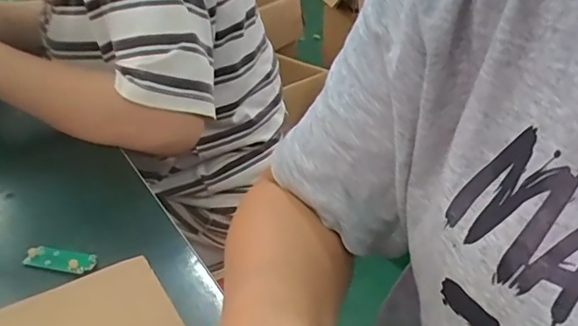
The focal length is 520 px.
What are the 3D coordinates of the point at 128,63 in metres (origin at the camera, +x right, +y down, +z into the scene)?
(-0.152, -0.094, 0.487)

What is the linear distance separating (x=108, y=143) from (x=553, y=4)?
1.397 feet

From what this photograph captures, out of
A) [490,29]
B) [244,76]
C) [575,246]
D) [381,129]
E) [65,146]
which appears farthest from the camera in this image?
[244,76]

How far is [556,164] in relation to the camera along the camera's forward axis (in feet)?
0.579

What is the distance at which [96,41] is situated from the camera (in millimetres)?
566

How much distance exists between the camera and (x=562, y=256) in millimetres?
176

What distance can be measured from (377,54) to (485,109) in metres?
0.074

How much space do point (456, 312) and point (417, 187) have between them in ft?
0.259

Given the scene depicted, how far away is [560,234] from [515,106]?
0.050 meters

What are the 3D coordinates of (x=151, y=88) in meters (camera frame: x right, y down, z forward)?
(-0.126, -0.069, 0.473)

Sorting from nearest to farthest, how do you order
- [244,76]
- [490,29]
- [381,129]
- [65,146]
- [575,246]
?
[575,246], [490,29], [381,129], [65,146], [244,76]

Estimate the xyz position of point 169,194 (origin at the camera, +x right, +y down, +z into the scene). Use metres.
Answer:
(-0.159, 0.041, 0.686)

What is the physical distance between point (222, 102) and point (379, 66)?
408mm

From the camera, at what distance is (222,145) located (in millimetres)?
677

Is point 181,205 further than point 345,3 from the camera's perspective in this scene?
No

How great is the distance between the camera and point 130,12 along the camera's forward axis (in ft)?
1.638

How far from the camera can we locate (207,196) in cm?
69.6

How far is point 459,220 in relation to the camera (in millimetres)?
213

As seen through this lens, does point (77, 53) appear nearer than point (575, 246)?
No

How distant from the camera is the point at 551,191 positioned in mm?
177

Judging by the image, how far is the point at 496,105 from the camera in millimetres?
200

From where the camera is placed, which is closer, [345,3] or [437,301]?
[437,301]

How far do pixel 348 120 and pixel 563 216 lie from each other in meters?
0.129
